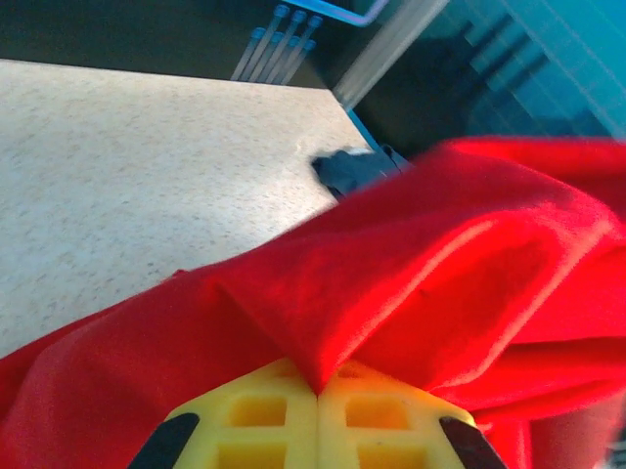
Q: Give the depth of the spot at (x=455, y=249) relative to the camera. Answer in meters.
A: About 0.078 m.
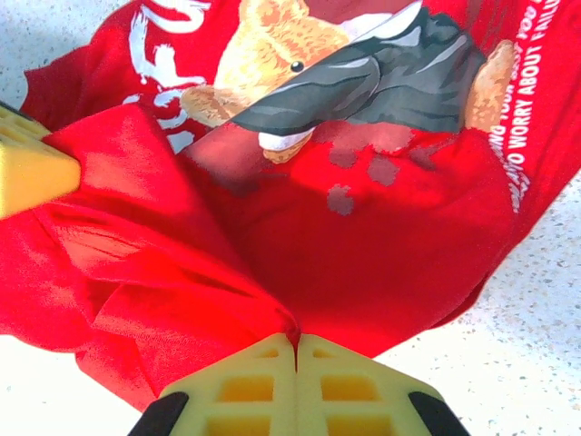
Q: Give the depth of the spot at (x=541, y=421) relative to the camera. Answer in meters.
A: About 0.196 m.
